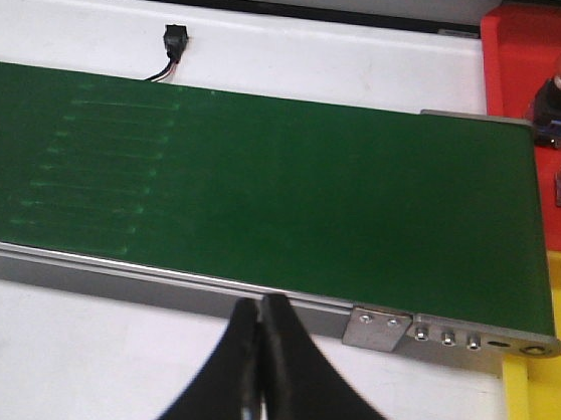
To center on the yellow tray near column 547, row 403, the arm must translate right.
Along the tool axis, the yellow tray near column 547, row 403 sits beyond the tool tip by 14.7 centimetres.
